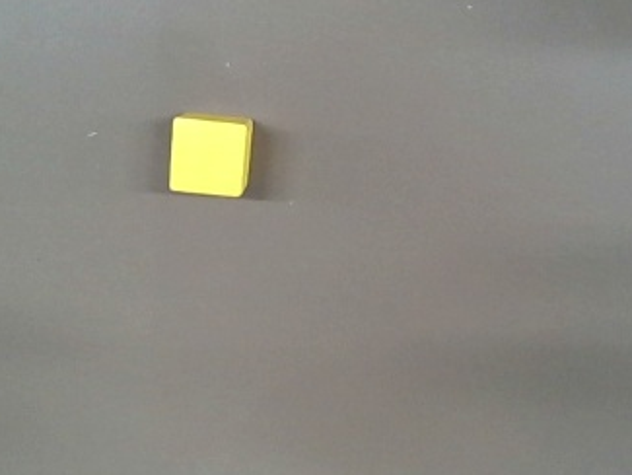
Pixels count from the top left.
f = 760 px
What's the spatial distance between the block at (209,154) and the point at (210,244)? No need to be exact. -> 4 inches
Less than 31 inches between the lens and the point at (127,205)? Answer yes or no. -> Yes
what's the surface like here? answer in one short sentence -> it's a plain, greyish surface with a few tiny light specks.
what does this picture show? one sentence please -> a single yellow block sits on a plain grey surface, seen from above.
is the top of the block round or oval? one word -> square
